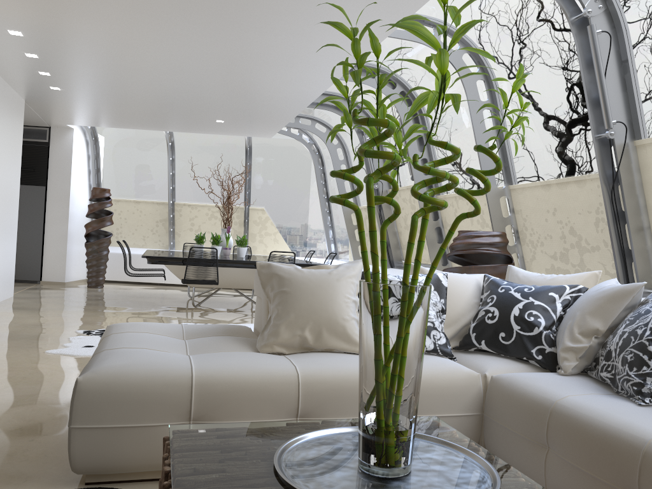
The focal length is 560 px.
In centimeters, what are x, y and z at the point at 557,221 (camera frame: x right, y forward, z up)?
(210, 511, 21)

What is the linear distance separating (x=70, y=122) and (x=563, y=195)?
836cm

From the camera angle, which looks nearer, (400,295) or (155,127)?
(400,295)

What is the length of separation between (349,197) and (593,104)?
3.22 m

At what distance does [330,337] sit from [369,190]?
149 centimetres

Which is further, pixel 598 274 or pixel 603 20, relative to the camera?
pixel 603 20

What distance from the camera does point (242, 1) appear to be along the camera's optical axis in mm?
4434

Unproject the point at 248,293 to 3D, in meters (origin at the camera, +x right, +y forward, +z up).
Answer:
(-1.52, 11.00, -0.95)

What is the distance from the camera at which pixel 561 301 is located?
3.03 meters

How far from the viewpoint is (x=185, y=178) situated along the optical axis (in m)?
11.6

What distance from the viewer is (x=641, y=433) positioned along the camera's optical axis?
6.27ft

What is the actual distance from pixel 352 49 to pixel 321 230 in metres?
10.5

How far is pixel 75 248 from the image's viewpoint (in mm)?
10811

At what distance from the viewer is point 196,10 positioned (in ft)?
15.3

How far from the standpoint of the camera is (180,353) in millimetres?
2795

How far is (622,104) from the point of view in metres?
4.12

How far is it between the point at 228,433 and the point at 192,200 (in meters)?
10.4

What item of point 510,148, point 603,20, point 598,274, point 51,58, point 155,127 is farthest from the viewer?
point 155,127

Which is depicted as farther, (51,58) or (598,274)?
(51,58)

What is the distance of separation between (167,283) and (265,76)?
628 centimetres

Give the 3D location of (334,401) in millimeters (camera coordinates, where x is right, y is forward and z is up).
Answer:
(38, 2509, -697)

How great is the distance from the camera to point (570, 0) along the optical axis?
160 inches

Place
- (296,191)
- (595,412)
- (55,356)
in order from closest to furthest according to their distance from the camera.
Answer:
1. (595,412)
2. (55,356)
3. (296,191)
